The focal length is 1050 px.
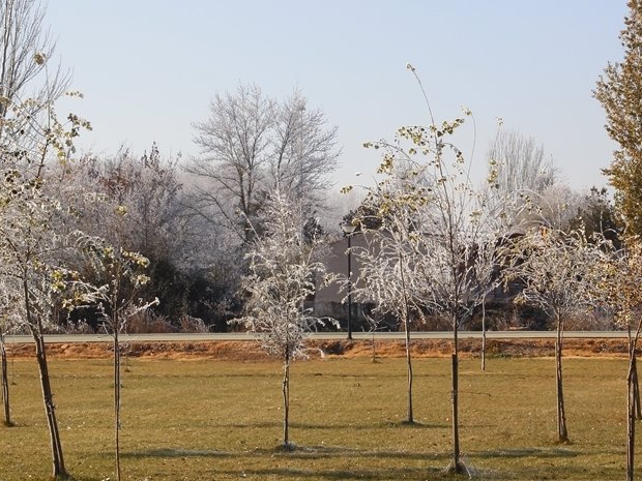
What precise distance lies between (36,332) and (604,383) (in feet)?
62.6

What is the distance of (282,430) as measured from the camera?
20426 millimetres

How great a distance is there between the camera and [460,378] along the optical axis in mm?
31188

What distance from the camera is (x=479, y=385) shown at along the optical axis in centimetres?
2920

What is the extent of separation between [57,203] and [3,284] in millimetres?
2262

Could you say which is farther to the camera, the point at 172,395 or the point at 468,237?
the point at 172,395

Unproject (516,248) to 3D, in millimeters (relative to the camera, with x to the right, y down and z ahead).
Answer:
(3404, 145, 18310)

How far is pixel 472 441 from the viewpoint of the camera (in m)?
19.0

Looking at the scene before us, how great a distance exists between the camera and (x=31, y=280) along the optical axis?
1551cm

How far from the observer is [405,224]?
734 inches

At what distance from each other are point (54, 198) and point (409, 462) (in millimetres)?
6847

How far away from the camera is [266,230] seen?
5842 centimetres

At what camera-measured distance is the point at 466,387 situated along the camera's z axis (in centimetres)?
2861

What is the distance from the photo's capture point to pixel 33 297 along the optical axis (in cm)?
1534

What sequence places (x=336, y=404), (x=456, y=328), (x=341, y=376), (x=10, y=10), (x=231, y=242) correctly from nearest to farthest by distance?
(x=456, y=328)
(x=336, y=404)
(x=341, y=376)
(x=10, y=10)
(x=231, y=242)

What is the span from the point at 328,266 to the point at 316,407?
3918 centimetres

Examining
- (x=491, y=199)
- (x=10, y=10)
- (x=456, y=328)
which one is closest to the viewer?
(x=456, y=328)

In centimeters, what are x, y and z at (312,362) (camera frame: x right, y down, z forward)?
(-32, 446, 3848)

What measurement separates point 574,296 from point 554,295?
56.3 inches

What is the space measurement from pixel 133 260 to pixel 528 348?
27.4 metres

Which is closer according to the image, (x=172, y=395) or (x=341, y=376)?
(x=172, y=395)

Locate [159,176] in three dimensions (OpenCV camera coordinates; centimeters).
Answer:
(-972, -388, 6383)

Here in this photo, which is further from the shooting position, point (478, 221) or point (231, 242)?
point (231, 242)
